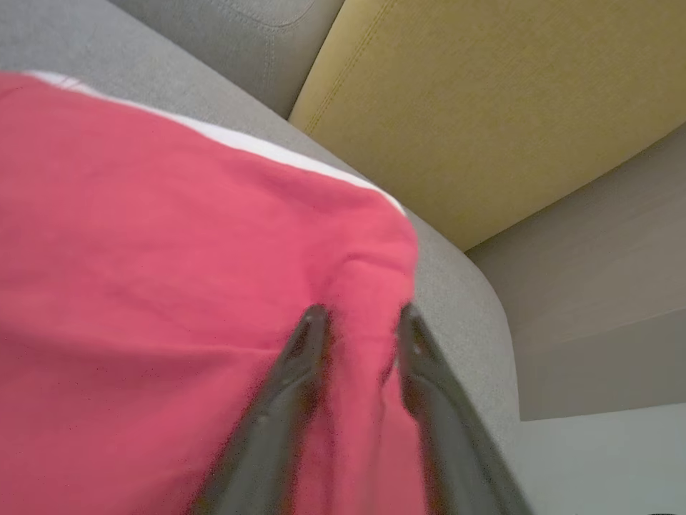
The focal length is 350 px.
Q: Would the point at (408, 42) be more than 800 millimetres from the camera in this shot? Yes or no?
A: no
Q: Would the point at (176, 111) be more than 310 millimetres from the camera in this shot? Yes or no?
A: no
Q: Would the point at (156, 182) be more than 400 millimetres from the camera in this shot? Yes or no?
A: no
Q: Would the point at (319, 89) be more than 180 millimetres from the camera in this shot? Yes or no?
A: yes
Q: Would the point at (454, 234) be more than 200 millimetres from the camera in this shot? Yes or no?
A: yes
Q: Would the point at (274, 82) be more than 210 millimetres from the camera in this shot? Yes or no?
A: yes
